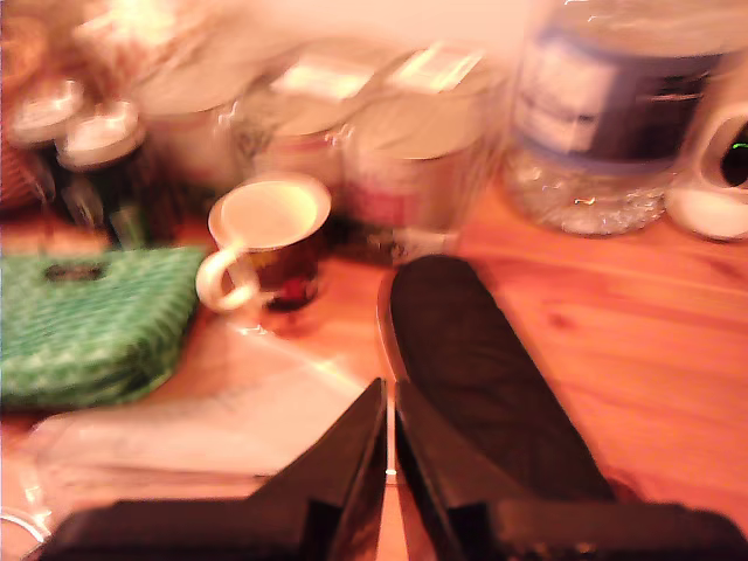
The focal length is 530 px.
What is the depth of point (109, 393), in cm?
36.7
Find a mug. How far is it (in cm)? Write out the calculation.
Location: (263, 224)
Edge pixels: (253, 304), (274, 174)
Size in pixels = sqrt((274 - 253)^2 + (304 - 174)^2) = 132 px
Physical size: about 11.1 cm
Depth = focal length * physical size / size in pixels = 530 * 11.1 / 132 = 44.6 cm
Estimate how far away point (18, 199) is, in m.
0.52
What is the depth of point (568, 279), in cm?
47.4
